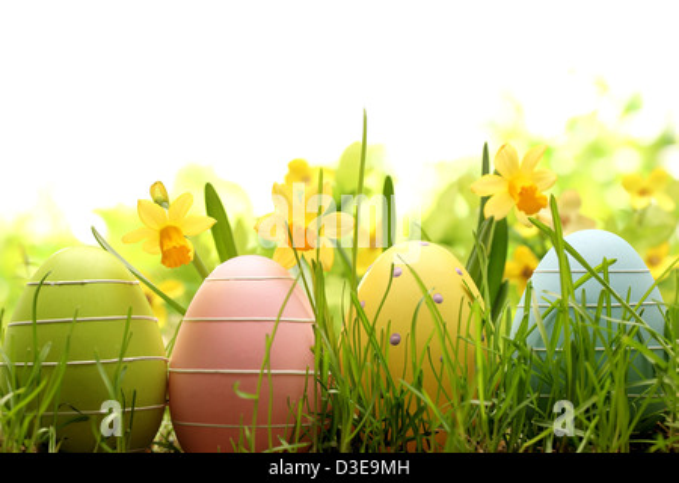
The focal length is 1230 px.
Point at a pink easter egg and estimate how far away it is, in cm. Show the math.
Pixel: (243, 361)
Endpoints: (225, 452), (263, 257)
Apparent size = √((263 − 225)² + (452 − 257)²) = 199 px
Actual size ≈ 6.0 cm
Distance = focal length × actual size / apparent size = 1230 × 6.0 / 199 = 37.1 cm
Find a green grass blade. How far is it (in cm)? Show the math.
Pixel: (138, 273)
Endpoints: (92, 231), (183, 314)
Apparent size = √((183 − 92)² + (314 − 231)²) = 123 px
Actual size ≈ 4.2 cm
Distance = focal length × actual size / apparent size = 1230 × 4.2 / 123 = 42.0 cm
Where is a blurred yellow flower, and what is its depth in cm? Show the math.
Pixel: (304, 224)
Endpoints: (272, 198), (334, 252)
Apparent size = √((334 − 272)² + (252 − 198)²) = 82 px
Actual size ≈ 2.7 cm
Distance = focal length × actual size / apparent size = 1230 × 2.7 / 82 = 40.5 cm
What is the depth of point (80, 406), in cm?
36.7
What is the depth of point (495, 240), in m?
0.45
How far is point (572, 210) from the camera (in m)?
0.50
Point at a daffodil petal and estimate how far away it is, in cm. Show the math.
Pixel: (334, 225)
Endpoints: (310, 225), (352, 224)
Apparent size = √((352 − 310)² + (225 − 224)²) = 42 px
Actual size ≈ 1.4 cm
Distance = focal length × actual size / apparent size = 1230 × 1.4 / 42 = 41.0 cm
